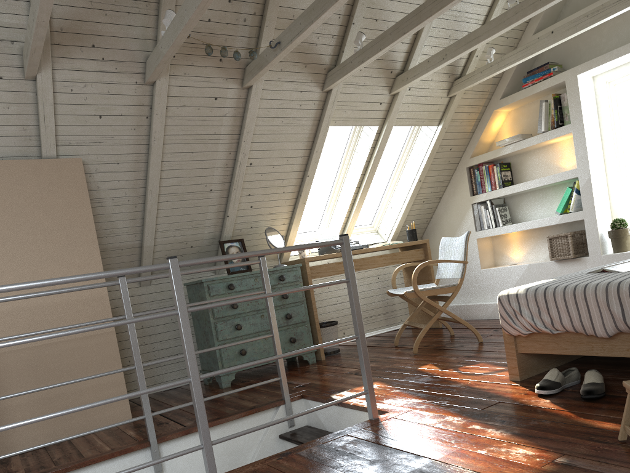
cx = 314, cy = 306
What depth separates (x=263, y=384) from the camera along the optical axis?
3003 mm

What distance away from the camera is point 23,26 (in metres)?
2.55

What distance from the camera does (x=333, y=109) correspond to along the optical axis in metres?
3.76

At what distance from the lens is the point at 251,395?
3363 millimetres

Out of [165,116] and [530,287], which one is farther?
[165,116]

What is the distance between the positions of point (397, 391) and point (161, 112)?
208cm

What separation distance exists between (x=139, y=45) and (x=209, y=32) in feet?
1.29

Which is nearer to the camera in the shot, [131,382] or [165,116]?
[165,116]

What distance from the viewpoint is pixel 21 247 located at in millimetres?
2894

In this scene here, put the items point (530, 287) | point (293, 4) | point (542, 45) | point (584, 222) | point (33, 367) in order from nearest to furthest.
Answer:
point (530, 287) < point (33, 367) < point (293, 4) < point (542, 45) < point (584, 222)

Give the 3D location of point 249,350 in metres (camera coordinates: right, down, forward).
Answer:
(-0.47, 0.31, 3.84)

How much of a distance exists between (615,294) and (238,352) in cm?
243

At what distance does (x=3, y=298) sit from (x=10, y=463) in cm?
91

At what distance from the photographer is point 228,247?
157 inches

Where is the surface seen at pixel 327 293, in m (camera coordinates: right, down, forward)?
(0.11, -0.12, 4.90)

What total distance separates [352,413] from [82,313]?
1608mm

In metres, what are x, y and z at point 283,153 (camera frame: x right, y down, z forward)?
(-0.22, -1.10, 3.86)

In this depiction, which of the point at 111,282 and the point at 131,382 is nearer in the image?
the point at 111,282

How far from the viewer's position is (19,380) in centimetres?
287

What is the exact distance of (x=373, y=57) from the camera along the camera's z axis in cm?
320

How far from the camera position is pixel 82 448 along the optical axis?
9.02ft

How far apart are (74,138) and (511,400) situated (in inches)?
105

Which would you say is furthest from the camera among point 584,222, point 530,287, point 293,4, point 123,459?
point 584,222
